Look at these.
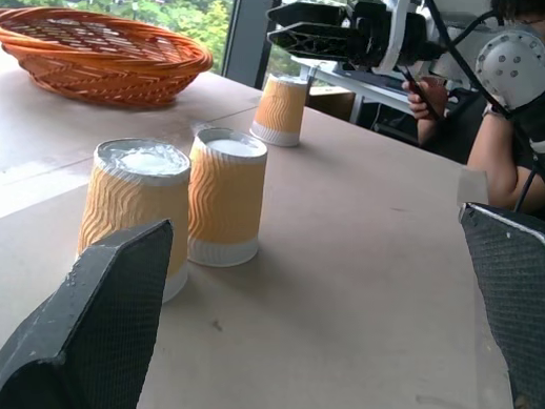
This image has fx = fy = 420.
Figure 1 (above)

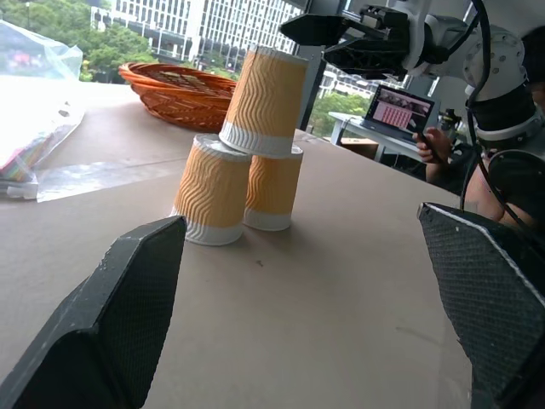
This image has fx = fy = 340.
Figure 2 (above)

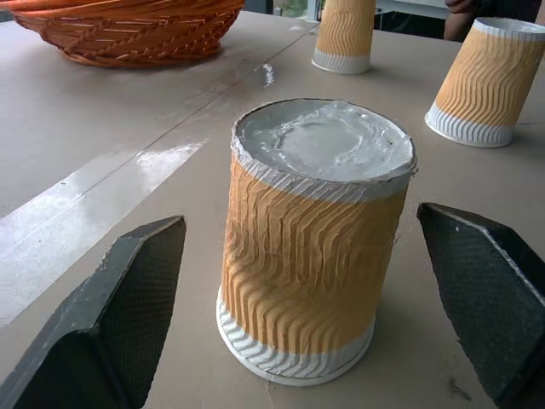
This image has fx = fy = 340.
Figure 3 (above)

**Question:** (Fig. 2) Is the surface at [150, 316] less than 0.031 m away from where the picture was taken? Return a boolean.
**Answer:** False

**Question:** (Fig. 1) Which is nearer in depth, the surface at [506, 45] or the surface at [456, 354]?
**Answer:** Pretty sure it's the surface at [456, 354].

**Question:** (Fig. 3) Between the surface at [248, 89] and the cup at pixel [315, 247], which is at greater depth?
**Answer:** My answer is the surface at [248, 89].

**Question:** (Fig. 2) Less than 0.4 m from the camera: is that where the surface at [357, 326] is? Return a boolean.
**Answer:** True

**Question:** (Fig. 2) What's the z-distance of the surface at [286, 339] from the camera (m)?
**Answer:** Looks like 0.227 m.

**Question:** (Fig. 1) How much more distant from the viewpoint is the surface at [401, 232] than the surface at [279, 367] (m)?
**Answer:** Just about 0.180 m.

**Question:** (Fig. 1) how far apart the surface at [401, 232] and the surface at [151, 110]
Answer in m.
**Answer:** Around 0.357 m, point to point.

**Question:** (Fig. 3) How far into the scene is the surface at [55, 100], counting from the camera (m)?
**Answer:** I'd say 0.287 m.

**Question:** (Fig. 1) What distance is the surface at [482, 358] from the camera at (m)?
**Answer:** 0.280 m or so.

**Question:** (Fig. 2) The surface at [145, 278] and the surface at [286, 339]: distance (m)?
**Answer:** Straight line: 0.176 m.

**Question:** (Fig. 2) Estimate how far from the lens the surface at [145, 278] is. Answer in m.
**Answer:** I'd estimate 0.072 m.

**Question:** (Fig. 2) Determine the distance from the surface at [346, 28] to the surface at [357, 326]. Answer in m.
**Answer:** Looks like 0.297 m.

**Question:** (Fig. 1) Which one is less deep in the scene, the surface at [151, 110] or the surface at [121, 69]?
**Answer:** The surface at [121, 69] is closest.

